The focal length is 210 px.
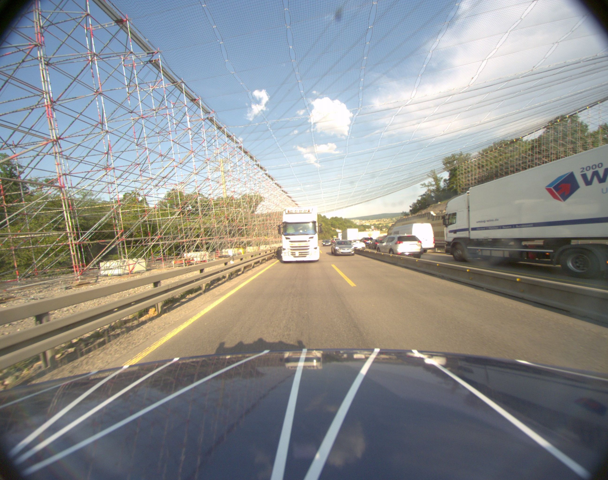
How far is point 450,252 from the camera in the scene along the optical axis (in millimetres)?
13062

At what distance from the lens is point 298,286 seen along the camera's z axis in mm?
7551

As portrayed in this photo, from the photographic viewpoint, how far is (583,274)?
6886 millimetres

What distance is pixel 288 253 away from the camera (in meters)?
13.6

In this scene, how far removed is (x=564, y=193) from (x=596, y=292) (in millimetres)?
3379

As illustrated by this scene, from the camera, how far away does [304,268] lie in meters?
12.2

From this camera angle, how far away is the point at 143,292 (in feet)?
13.7

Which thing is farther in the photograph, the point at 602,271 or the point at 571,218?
the point at 571,218

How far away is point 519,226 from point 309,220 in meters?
9.75

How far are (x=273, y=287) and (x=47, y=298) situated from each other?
8.85 m

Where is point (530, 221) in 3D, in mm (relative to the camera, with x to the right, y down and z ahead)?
(8587, -788, 8140)

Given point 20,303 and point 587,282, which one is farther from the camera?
point 20,303

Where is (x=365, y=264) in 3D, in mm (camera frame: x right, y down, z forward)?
(3698, 1353, 13082)

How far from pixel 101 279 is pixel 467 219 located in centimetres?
2150

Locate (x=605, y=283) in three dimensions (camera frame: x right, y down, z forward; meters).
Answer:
(9.17, 1.25, 6.52)

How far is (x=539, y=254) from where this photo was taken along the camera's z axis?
7.91 metres

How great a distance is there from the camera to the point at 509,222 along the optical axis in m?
9.03

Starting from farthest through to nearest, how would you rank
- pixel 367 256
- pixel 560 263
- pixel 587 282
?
pixel 367 256 → pixel 560 263 → pixel 587 282

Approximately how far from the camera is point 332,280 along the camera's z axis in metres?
8.46

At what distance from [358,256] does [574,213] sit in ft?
42.3

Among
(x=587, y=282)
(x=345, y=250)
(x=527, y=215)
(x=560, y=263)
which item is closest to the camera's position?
(x=587, y=282)

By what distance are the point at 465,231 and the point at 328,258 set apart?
31.4 ft

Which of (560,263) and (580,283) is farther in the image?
(560,263)
